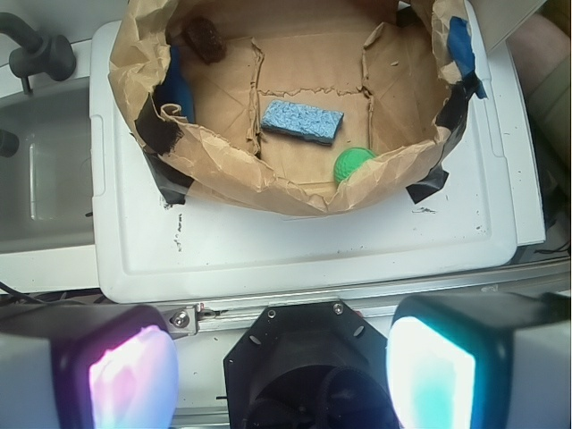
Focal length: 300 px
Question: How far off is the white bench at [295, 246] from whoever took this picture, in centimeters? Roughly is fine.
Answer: About 28 cm.

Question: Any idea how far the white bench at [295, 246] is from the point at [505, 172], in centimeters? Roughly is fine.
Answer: My estimate is 22 cm.

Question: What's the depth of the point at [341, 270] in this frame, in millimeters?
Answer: Around 273 mm.

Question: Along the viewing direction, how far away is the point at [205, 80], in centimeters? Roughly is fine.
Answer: Around 29 cm.

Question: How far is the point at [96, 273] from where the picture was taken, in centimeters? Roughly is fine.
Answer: About 30 cm from the camera.

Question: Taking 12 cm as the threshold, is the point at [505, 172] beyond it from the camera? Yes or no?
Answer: yes

